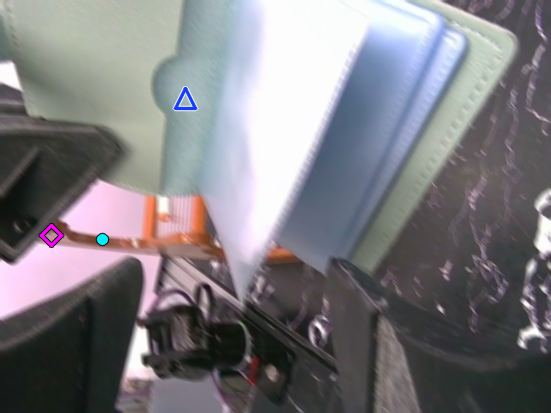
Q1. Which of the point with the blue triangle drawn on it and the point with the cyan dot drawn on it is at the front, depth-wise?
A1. The point with the blue triangle drawn on it.

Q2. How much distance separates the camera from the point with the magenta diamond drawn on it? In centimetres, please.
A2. Around 43.8 centimetres.

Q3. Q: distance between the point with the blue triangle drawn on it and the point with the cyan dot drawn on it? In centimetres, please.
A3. Around 36.8 centimetres.

